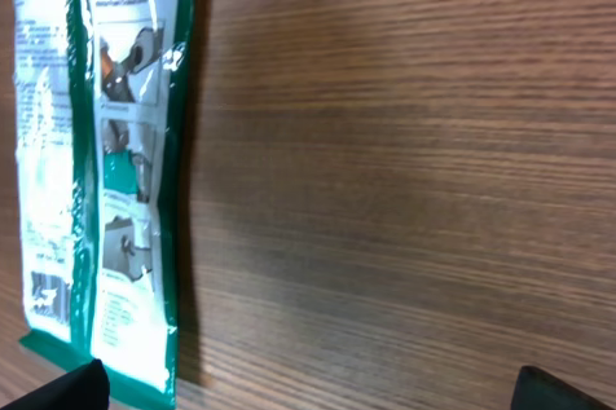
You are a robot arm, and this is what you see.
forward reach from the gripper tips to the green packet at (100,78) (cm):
15.8
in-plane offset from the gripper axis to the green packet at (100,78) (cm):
left 11.1, up 5.4
